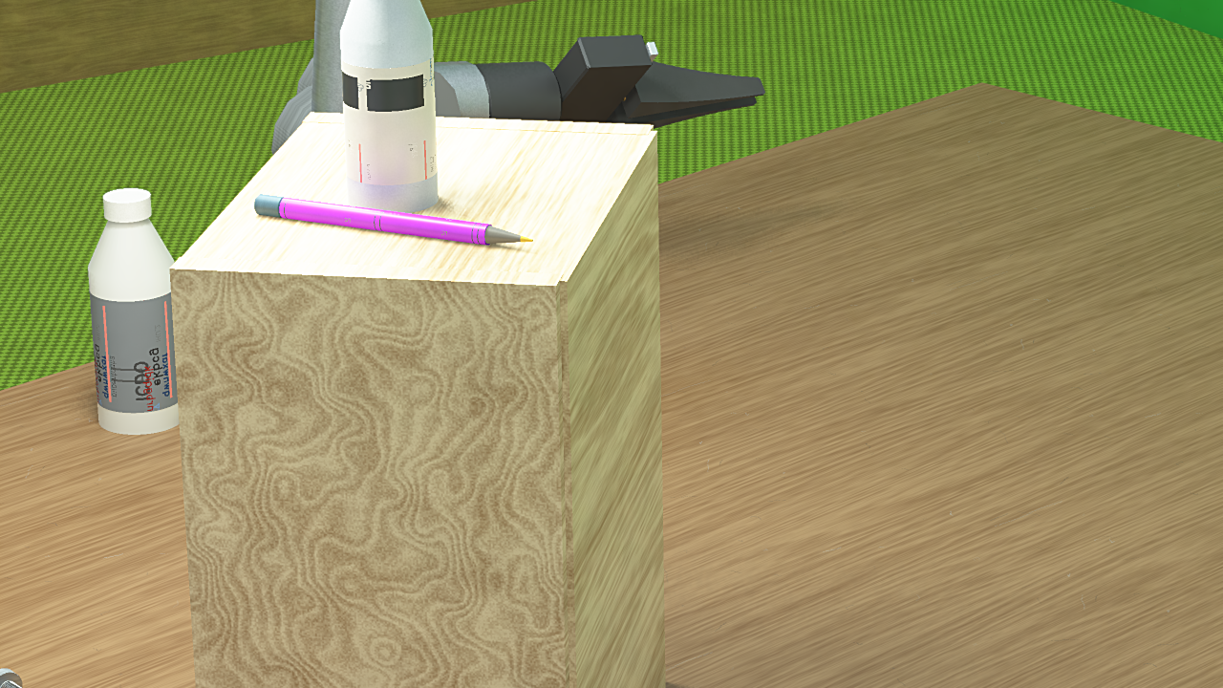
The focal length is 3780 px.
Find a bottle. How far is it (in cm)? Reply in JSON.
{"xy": [133, 319], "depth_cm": 241.2}
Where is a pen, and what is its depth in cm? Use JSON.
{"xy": [383, 221], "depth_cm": 180.6}
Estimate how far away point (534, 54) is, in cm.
611.4
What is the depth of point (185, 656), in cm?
211.7
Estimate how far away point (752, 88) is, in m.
2.704
